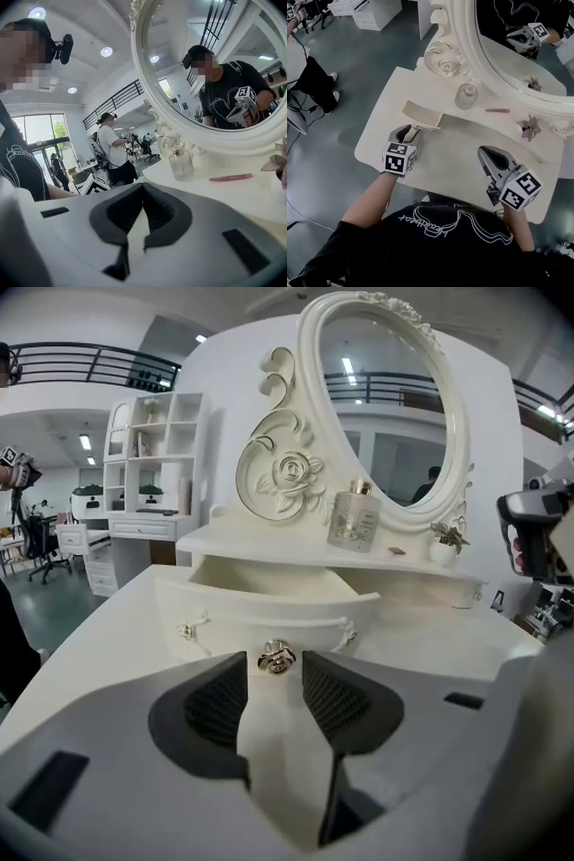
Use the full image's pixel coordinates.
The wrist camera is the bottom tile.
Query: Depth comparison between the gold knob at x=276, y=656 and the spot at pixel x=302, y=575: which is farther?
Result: spot at pixel x=302, y=575
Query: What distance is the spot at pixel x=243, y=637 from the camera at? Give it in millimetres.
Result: 112
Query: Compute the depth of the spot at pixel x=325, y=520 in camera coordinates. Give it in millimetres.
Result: 294
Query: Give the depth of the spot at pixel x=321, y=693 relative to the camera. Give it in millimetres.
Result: 79
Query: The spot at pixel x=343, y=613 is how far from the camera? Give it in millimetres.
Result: 122
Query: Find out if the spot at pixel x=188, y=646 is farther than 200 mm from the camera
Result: no
